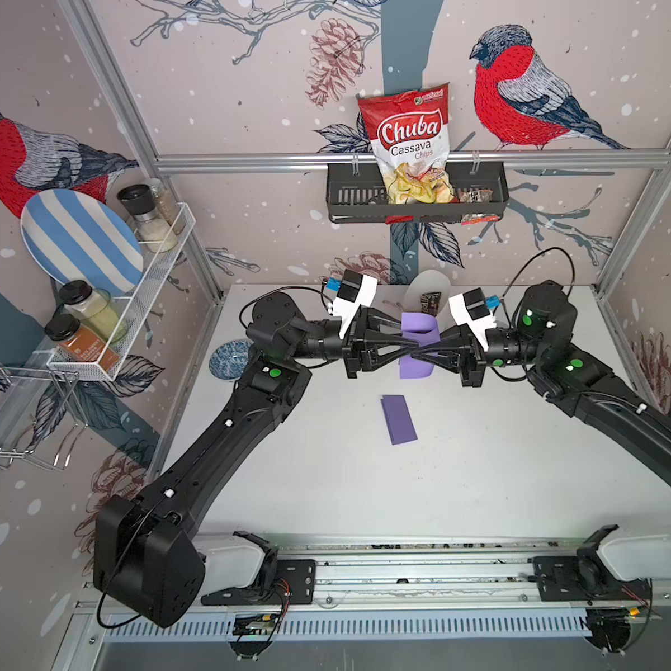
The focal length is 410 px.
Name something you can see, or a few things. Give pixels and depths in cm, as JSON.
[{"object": "small seed spice jar", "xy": [164, 206], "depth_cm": 86.3}, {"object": "red Chuba chips bag", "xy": [408, 130], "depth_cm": 81.0}, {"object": "black lid spice grinder", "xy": [140, 199], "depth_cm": 79.6}, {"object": "black hanging wire basket", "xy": [481, 193], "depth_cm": 92.5}, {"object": "green sauce jar", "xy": [111, 329], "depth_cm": 67.4}]
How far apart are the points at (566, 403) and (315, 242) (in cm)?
83.5
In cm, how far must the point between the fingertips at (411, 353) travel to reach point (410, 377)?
4.7
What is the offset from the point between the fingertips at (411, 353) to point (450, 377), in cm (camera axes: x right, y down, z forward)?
6.0, 3.7, 0.4
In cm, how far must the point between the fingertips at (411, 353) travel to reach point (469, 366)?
9.0
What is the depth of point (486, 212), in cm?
90.9
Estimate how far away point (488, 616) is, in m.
0.717
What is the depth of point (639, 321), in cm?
112.3
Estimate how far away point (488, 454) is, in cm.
91.7
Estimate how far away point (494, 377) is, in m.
0.664
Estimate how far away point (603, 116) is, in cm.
90.8
